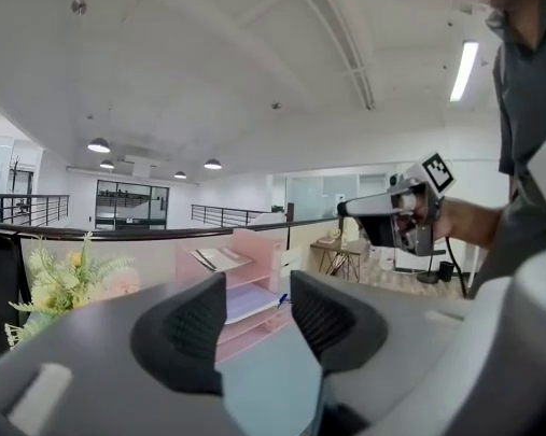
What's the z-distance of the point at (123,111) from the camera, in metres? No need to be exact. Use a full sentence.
The distance from the camera to the point at (123,111) comes out to 2.5m.

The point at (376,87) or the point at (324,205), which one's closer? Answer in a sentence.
Of the point at (324,205) and the point at (376,87), the shallower in depth is the point at (376,87).

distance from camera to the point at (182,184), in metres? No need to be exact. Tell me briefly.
Measured from the camera, the point at (182,184) is 6.2m away.

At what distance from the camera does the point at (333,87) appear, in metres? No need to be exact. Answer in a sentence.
The z-distance from the camera to the point at (333,87) is 2.6m.

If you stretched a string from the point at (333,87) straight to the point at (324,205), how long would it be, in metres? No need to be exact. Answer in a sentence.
A string stretched from the point at (333,87) to the point at (324,205) would measure 3.7m.

